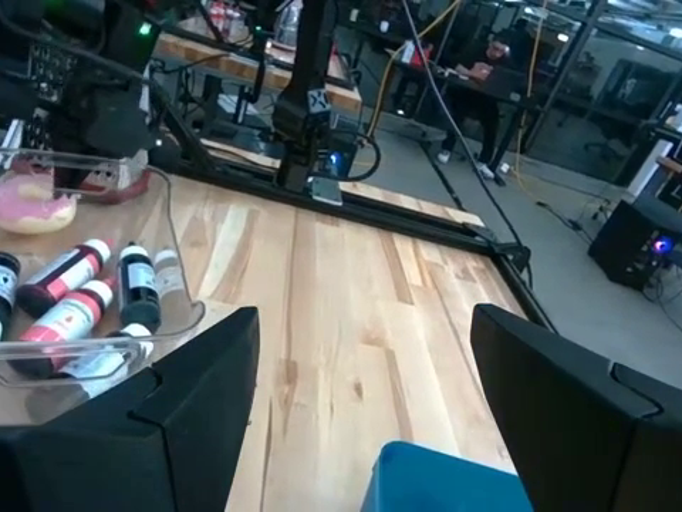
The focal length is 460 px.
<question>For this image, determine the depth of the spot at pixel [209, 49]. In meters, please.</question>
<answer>About 1.601 meters.</answer>
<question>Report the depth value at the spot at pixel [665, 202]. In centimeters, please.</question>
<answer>About 355.1 centimeters.</answer>
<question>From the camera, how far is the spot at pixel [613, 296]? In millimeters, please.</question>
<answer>About 2970 millimeters.</answer>
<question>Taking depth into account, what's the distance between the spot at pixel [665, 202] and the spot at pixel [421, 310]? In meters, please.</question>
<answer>About 3.828 meters.</answer>
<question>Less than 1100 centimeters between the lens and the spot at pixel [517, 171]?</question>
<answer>Yep.</answer>
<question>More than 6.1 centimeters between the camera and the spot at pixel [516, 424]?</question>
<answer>Yep.</answer>
